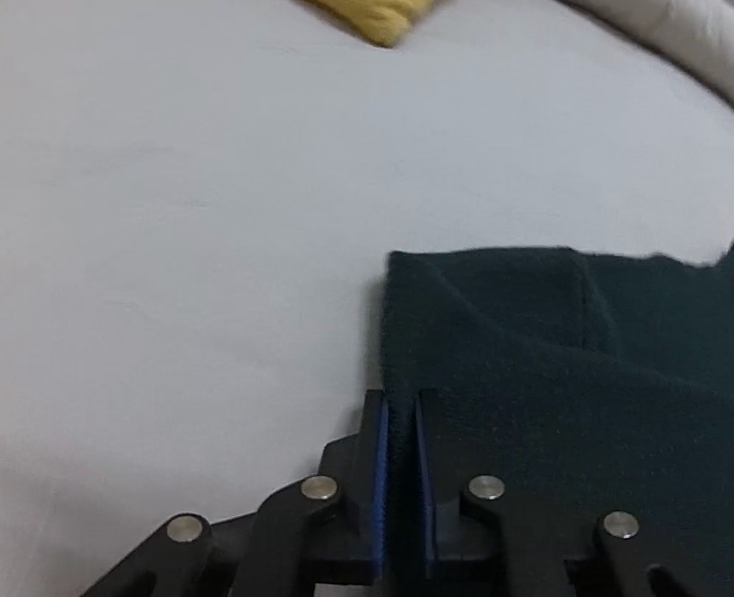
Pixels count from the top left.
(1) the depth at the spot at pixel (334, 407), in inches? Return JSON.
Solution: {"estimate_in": 4.8}
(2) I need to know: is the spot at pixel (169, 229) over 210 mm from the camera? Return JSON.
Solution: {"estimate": false}
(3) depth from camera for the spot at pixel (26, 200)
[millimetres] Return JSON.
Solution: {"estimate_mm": 129}
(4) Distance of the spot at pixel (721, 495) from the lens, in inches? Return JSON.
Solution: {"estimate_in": 4.9}
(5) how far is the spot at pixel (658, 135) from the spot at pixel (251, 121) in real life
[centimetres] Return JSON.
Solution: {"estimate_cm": 31.8}
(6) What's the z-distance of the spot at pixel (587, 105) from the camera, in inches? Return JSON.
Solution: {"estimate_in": 10.7}
